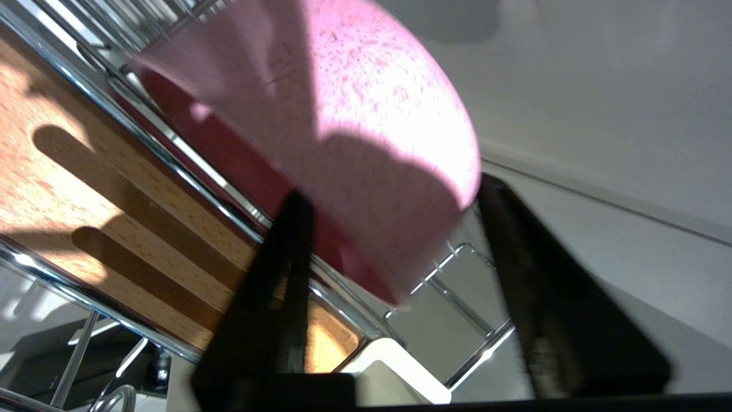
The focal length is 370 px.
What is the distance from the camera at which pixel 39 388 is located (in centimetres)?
51.7

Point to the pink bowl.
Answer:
(366, 143)

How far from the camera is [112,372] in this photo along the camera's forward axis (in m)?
0.531

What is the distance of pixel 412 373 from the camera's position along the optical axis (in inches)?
7.46

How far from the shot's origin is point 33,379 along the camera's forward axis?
0.553m
